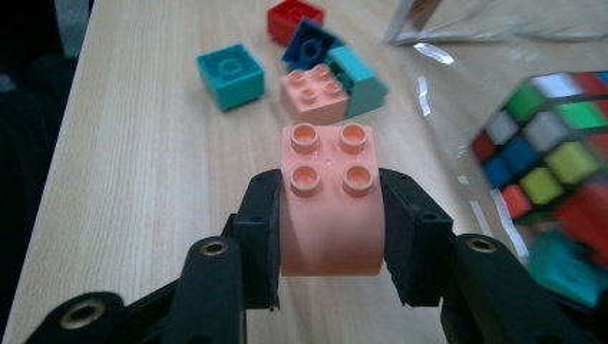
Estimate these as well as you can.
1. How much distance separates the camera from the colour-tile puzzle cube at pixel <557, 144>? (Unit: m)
It's 0.137 m away.
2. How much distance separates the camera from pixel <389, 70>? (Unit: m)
It's 0.232 m away.
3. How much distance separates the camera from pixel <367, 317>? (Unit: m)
It's 0.138 m away.
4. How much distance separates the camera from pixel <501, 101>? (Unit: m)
It's 0.223 m away.
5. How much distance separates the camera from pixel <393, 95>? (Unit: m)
It's 0.218 m away.
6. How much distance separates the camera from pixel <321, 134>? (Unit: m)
It's 0.116 m away.
